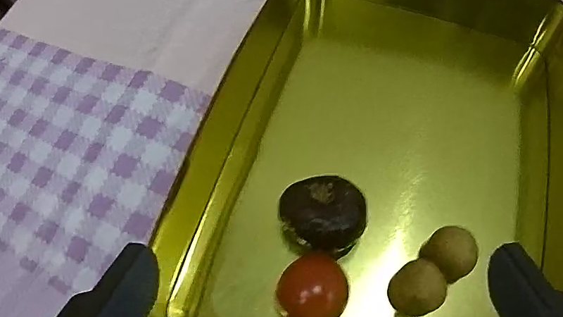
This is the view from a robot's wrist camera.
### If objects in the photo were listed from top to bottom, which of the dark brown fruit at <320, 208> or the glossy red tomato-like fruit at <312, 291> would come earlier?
the dark brown fruit

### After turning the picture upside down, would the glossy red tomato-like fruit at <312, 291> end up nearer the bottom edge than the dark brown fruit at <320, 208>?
no

